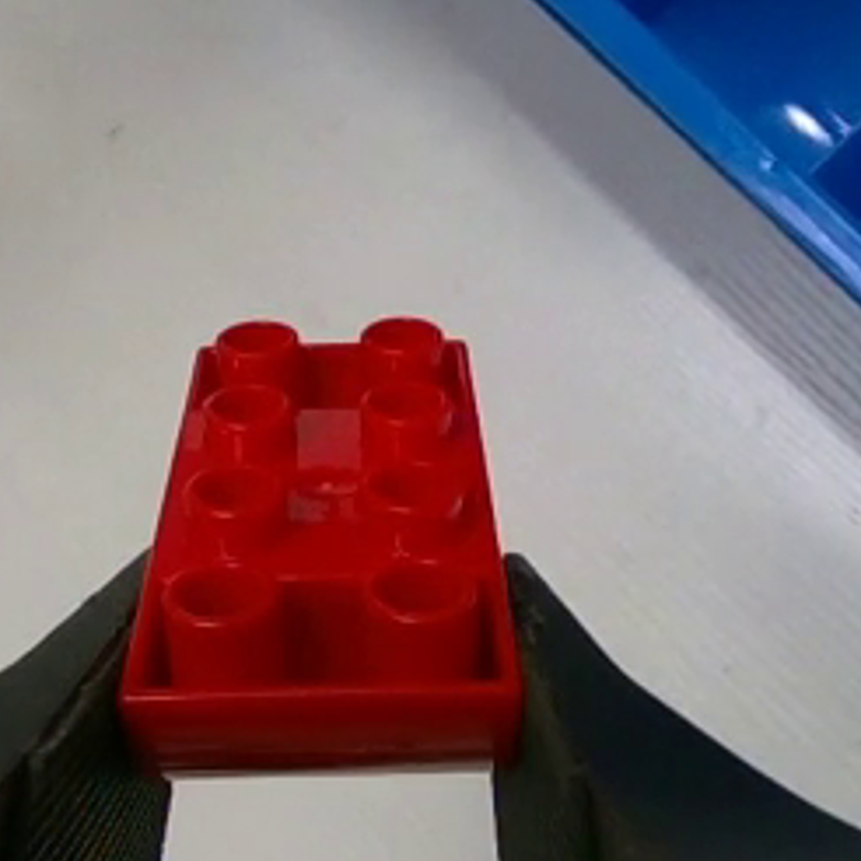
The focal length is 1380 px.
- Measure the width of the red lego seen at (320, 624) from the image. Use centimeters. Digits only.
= 3.2
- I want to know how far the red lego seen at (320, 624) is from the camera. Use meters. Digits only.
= 0.118
